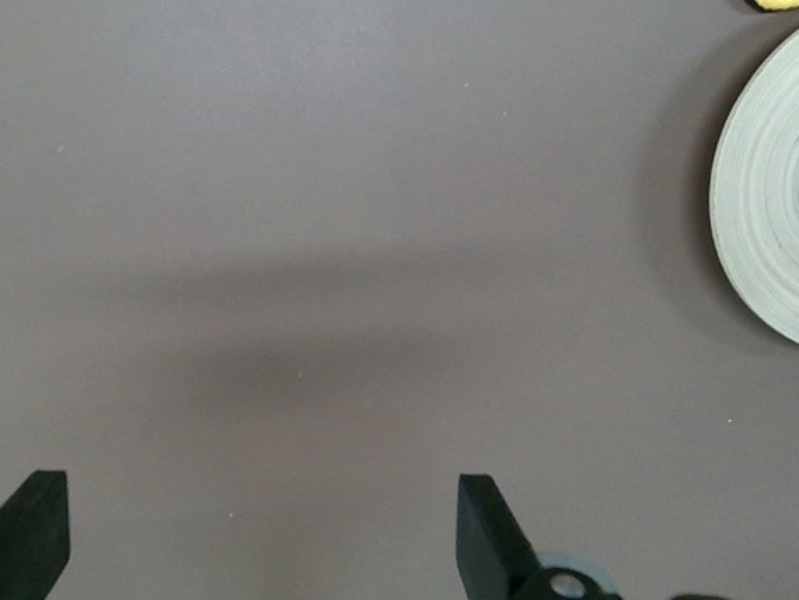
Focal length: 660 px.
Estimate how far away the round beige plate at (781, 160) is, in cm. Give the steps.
Physical size ≈ 22.6 cm
Opposite edges: (778, 48), (778, 330)
Size in the image = 330 - 48 = 282 px
Depth = focal length * physical size / size in the image = 660 * 22.6 / 282 = 52.9 cm
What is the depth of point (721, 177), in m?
0.512
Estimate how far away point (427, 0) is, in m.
0.522
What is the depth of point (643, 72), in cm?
53.2
